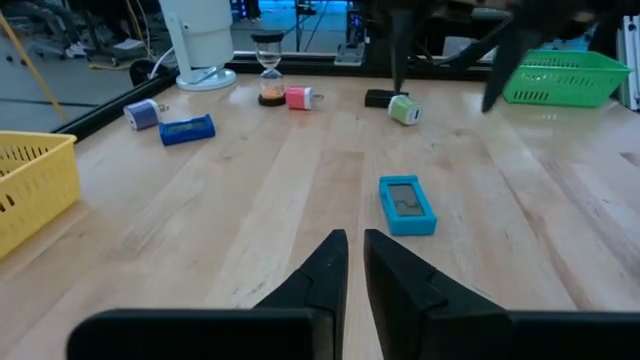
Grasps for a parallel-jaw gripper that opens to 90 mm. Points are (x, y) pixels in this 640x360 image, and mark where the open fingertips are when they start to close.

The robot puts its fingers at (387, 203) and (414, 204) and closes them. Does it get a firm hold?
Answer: No

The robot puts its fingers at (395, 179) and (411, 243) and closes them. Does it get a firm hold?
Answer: Yes

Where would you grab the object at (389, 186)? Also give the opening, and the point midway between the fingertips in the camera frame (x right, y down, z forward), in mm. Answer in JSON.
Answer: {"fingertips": [[370, 208], [434, 206]], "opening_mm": 56, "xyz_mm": [68, 21, 278]}

